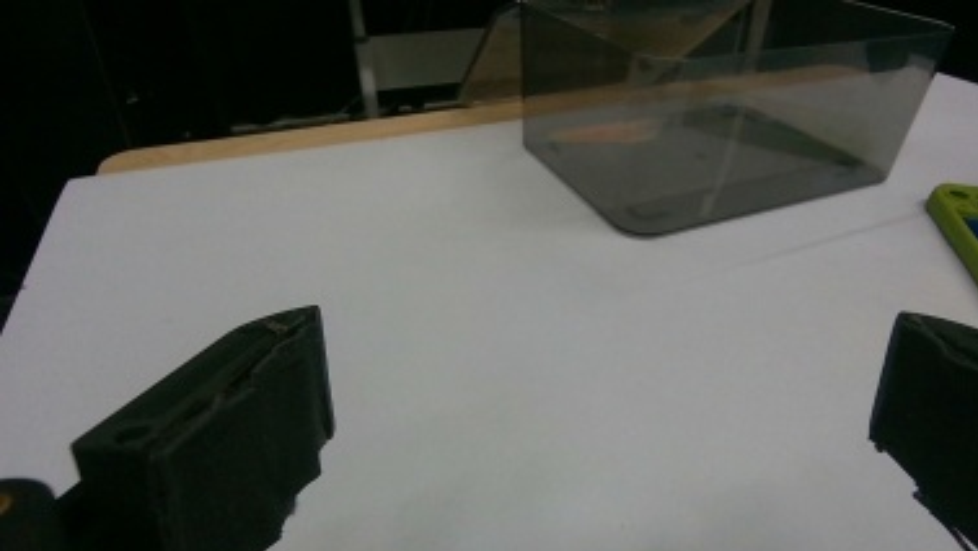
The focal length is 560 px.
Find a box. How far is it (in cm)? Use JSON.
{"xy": [717, 109], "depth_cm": 28.8}
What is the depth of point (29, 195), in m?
1.107
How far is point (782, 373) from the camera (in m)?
0.241
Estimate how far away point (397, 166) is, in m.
0.389
